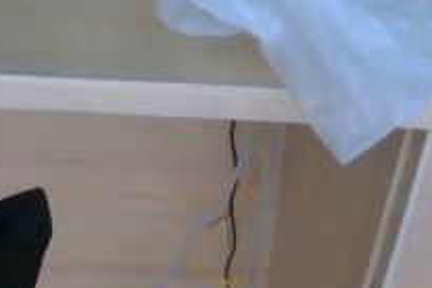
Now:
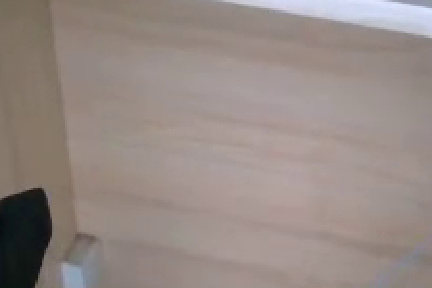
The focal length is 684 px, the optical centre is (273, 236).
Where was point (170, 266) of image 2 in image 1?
out of view
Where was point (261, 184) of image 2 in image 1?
out of view
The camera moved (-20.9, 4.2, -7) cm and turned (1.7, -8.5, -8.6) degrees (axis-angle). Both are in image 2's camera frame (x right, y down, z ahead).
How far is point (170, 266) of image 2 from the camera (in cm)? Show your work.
In image 1: out of view, so can't triangulate
Estimated depth: about 117.3 cm
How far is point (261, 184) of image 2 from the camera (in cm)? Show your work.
In image 1: out of view, so can't triangulate
Estimated depth: about 102.1 cm
